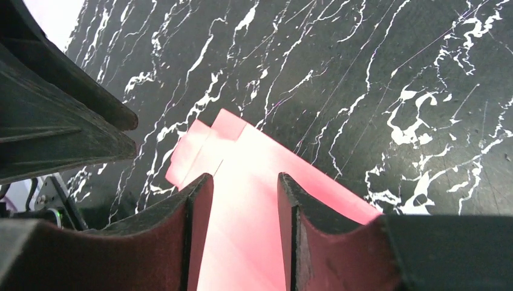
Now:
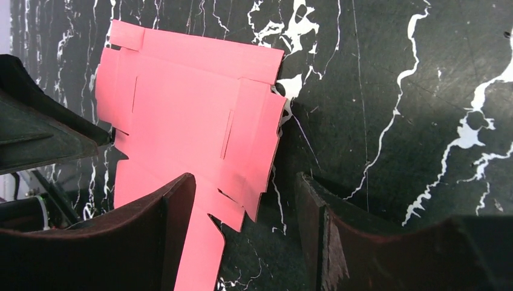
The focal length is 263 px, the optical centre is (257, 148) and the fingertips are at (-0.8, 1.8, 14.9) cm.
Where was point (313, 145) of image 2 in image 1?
out of view
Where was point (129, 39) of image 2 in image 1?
[225, 125]
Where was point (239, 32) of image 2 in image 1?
[352, 182]
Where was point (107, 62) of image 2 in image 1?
[193, 133]
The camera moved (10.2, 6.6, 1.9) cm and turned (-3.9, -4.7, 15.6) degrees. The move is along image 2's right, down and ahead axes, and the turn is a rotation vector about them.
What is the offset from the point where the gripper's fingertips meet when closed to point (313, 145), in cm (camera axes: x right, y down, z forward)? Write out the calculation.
Match in image 1: out of view, so can't triangulate
Depth by eye ≈ 14.8 cm
Right of the camera = (x − centre x) × depth / focal length = (313 − 257) × 14.8 / 263 = 3.2 cm
Down from the camera = (y − centre y) × depth / focal length = (145 − 148) × 14.8 / 263 = -0.2 cm
From the fingertips = (right, down, depth) − fingertips = (3.2, -0.2, 14.8) − (-0.8, 1.8, 14.9) = (4.0, -2.0, -0.1) cm
If I closed now, would that point be between the fingertips? maybe
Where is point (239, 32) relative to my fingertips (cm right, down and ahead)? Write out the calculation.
Match in image 1: (352, 182)
Lens distortion: small
Corrected for the turn = (352, 182) rotated by (3.9, 4.7, -15.6) degrees = (380, 134)
Shift in x = 380 − 239 = 141 px
Pixels from centre = 380 − 257 = 123 px
Depth = (focal length × move right − pixels from centre × move ahead) / shift = (263 × 10.2 − 123 × 1.9) / 141 = (2682.6 − 233.7) / 141 = 2448.9 / 141 = 17.4 cm
Right of the camera = (x − centre x) × depth / focal length = (239 − 257) × 17.4 / 263 = -1.2 cm
Down from the camera = (y − centre y) × depth / focal length = (32 − 148) × 17.4 / 263 = -7.7 cm
From the fingertips = (right, down, depth) − fingertips = (-1.2, -7.7, 17.4) − (-0.8, 1.8, 14.9) = (-0.4, -9.5, 2.5) cm
If I closed now, would that point be between the fingertips? no
